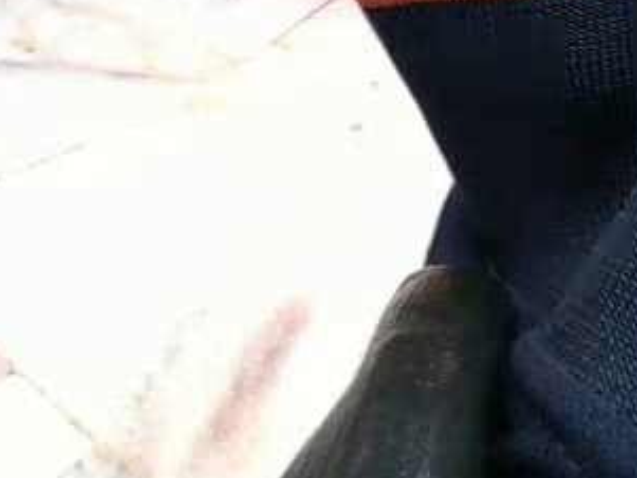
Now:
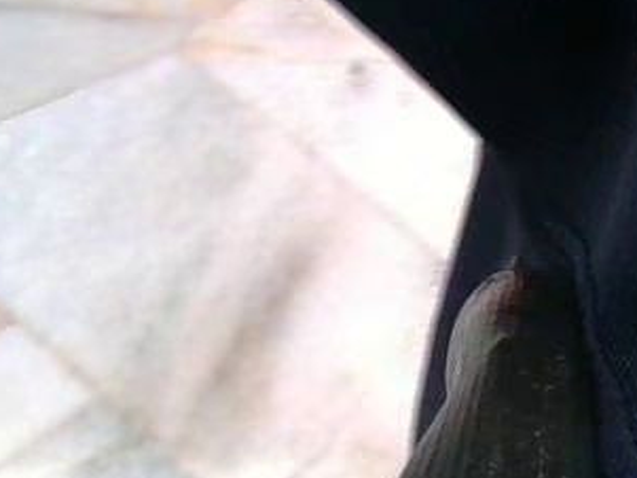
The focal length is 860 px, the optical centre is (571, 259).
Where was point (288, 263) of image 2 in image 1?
[286, 316]
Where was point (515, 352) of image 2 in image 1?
on the gripper
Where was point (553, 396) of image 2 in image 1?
on the gripper
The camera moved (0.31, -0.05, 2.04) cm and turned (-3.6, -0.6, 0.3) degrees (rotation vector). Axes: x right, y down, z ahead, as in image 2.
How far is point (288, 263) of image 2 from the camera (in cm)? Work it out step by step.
In image 1: (286, 316)
Lens distortion: small
Without the rotation = (286, 316) rotated by (3.6, 0.6, -0.3) degrees = (297, 263)
Parallax in x = 297 − 288 = 9 px, too small to triangulate
Depth by eye ≈ 85.2 cm
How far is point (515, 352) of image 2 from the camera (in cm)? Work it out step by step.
In image 1: it moves with the camera, so can't triangulate
Depth by eye ≈ 6.9 cm
